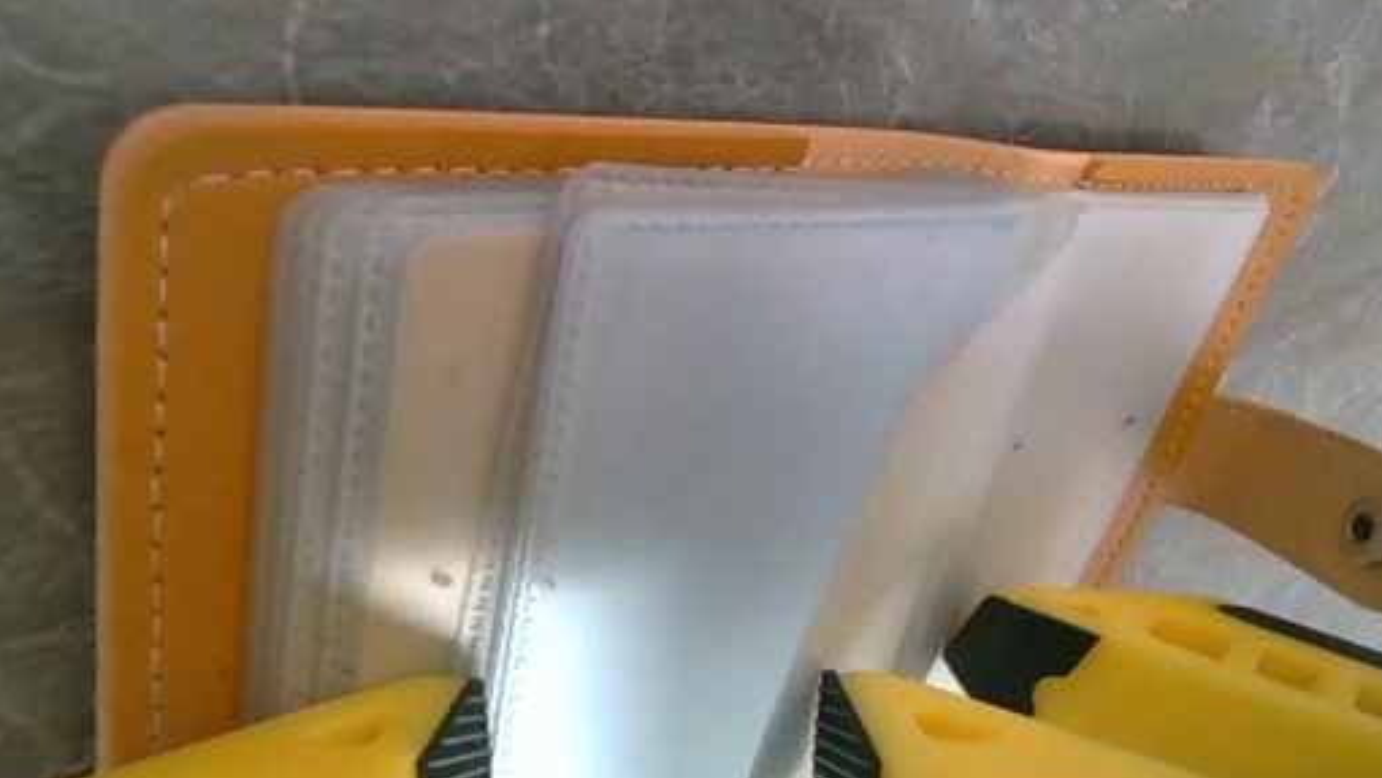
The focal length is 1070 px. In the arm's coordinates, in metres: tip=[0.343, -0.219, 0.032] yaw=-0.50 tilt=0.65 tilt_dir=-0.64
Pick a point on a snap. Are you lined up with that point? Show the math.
Snap: pixel (1377, 532)
Going straight down, the gripper lands at: (605, 676)
Gap right in the picture ≈ 0.103 m
Gap up in the picture ≈ -0.020 m (measured in the arm's xy plane; from this camera angle, the point appears above the landing spot)
Picture right, in the arm's axes = (cos(yaw), sin(yaw)) = (cos(-0.50), sin(-0.50)) = (0.878, -0.479)
Picture up, in the arm's axes = (-sin(yaw), cos(yaw)) = (0.479, 0.878)
Move = gap right × picture right + gap up × picture up = 0.103 × (0.878, -0.479) + (-0.020) × (0.479, 0.878) = (0.081, -0.067) m
Goal = tip + move = (0.343, -0.219) + (0.081, -0.067) = (0.424, -0.286) m
Distance to move = √(0.081² + (-0.067)²) = 0.105 m
Lined up (within 0.02 m)? 0.105 ≥ 0.02, so no
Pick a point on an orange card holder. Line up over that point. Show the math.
Orange card holder: pixel (158, 459)
Going straight down, the gripper lands at: (605, 676)
Gap right in the picture ≈ -0.029 m
Gap up in the picture ≈ 0.033 m
Picture right, in the arm's axes = (cos(yaw), sin(yaw)) = (cos(-0.50), sin(-0.50)) = (0.878, -0.479)
Picture up, in the arm's axes = (-sin(yaw), cos(yaw)) = (0.479, 0.878)
Move = gap right × picture right + gap up × picture up = -0.029 × (0.878, -0.479) + 0.033 × (0.479, 0.878) = (-0.010, 0.043) m
Goal = tip + move = (0.343, -0.219) + (-0.010, 0.043) = (0.333, -0.176) m
Distance to move = √((-0.010)² + 0.043²) = 0.044 m
Lined up already (within 0.02 m)? 0.044 ≥ 0.02, so no
